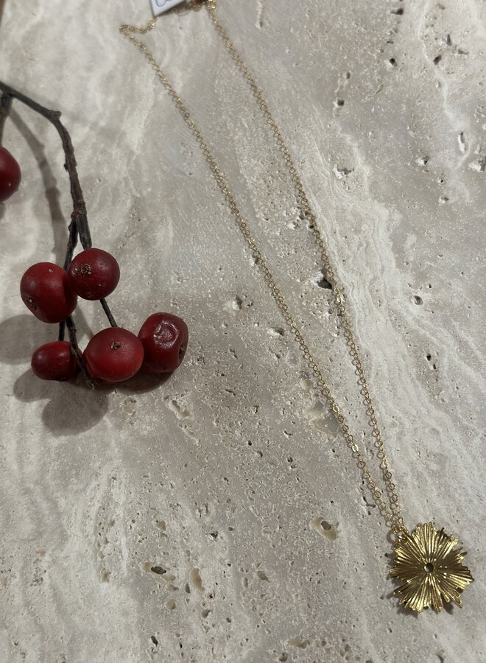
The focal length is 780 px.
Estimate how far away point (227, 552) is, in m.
0.22
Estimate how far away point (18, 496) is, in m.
0.23
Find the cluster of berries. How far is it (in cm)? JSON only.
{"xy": [109, 341], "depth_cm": 21.6}
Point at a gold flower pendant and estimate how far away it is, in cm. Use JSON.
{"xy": [429, 569], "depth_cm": 21.7}
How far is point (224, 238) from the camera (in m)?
0.26
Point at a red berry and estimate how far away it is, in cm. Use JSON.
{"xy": [48, 292], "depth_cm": 21.7}
